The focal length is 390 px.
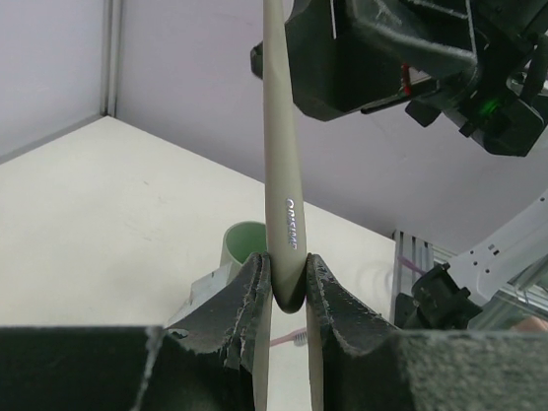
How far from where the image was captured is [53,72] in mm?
736

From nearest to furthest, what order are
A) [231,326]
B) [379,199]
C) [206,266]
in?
[231,326], [206,266], [379,199]

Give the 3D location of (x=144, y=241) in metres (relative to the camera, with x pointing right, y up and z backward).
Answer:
(-0.203, -0.058, -0.613)

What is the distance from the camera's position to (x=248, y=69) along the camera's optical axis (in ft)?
2.586

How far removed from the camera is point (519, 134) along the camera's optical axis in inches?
11.06

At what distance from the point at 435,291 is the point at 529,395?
553 mm

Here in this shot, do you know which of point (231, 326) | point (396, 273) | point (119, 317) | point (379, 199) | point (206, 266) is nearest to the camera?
point (231, 326)

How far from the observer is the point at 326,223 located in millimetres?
799

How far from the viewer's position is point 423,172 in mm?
786

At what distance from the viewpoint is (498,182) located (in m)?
0.750

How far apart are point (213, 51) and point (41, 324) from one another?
0.580 metres

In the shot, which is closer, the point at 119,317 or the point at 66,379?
the point at 66,379

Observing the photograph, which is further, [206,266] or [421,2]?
[206,266]

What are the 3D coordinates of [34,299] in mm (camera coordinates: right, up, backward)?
(-298, -117, -486)

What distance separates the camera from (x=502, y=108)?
0.933 ft

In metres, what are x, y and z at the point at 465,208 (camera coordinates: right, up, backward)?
(0.404, -0.006, -0.796)

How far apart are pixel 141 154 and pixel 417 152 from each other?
0.562 m

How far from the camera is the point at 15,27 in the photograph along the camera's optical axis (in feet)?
2.061

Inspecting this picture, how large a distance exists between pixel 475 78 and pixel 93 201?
1.943 feet

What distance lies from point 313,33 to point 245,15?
59.1 centimetres

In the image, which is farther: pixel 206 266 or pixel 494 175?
pixel 494 175

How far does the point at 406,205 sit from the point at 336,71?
65.6cm

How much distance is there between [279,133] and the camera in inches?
5.74
